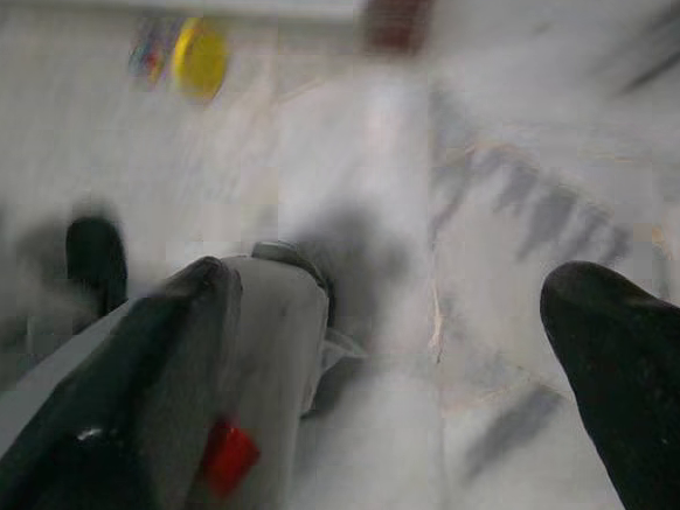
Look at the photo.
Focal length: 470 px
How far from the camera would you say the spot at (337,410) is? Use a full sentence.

The camera is separated from the spot at (337,410) by 24.0 inches.

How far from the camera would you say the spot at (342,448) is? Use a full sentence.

The camera is separated from the spot at (342,448) by 24.0 inches.

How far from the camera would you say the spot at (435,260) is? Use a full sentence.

The camera is separated from the spot at (435,260) by 24.1 inches.

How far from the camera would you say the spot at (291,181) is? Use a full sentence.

The camera is separated from the spot at (291,181) by 24.3 inches.

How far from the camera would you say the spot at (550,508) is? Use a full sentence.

The camera is separated from the spot at (550,508) by 23.7 inches.

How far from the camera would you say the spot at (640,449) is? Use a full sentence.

The camera is separated from the spot at (640,449) by 2.7 inches.

